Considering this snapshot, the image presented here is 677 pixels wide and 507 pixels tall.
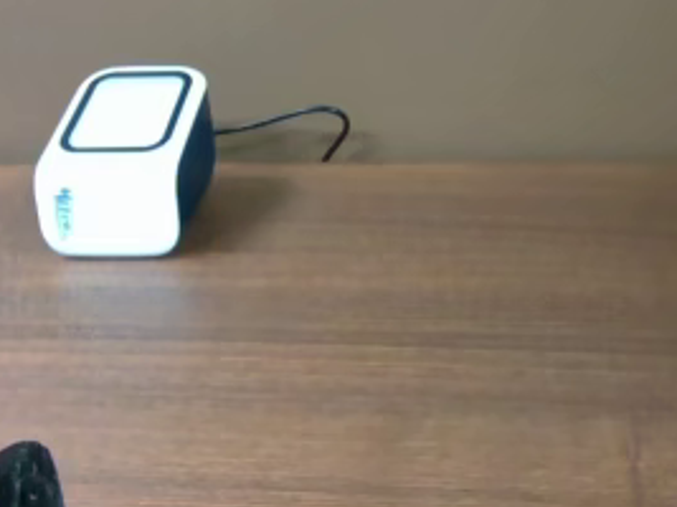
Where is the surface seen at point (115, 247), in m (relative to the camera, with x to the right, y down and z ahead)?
(-0.135, -0.005, 0.532)

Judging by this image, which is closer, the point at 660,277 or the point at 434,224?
the point at 660,277

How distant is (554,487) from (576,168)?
314 millimetres

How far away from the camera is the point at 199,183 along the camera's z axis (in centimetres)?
55.9

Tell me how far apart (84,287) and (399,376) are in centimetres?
20.9

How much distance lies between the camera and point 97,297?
0.500 meters

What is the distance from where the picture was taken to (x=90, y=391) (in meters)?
0.425

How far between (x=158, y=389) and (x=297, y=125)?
28.2cm

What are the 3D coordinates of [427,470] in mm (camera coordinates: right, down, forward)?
(39, 91, 354)

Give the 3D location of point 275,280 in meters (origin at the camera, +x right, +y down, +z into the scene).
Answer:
(-0.035, 0.015, 0.497)

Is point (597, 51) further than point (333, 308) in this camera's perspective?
Yes

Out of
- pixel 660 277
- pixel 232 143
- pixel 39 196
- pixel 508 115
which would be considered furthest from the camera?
pixel 232 143

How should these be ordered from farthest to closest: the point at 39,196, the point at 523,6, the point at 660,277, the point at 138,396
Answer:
the point at 523,6
the point at 39,196
the point at 660,277
the point at 138,396

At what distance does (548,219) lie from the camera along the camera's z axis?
0.530m

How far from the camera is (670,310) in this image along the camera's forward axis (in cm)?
43.1

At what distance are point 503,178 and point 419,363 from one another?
22.0 centimetres

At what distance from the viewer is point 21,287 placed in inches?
20.35

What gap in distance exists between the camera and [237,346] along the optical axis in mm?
445

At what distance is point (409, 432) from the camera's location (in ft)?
1.231

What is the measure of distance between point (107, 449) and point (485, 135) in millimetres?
363

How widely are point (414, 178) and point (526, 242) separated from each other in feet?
0.403

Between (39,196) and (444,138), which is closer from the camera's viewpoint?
(39,196)

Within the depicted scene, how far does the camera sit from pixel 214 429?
391 millimetres
